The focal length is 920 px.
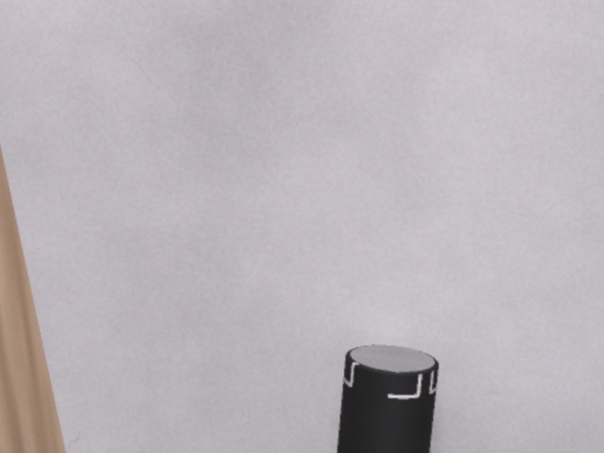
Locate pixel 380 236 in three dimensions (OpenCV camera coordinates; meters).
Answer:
(0.016, 0.002, 0.183)

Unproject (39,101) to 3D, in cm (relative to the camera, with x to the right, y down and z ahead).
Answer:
(-5.1, -2.5, 18.3)

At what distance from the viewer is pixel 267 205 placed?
0.18 m

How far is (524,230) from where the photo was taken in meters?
0.18

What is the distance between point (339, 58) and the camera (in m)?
0.18

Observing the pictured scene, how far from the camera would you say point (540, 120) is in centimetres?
17.7

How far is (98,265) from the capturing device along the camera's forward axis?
0.616 feet

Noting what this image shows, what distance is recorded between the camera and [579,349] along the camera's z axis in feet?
0.60

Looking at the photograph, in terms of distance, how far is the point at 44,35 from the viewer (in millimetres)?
181

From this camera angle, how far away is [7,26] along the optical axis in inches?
7.15

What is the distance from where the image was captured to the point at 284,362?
18.8cm
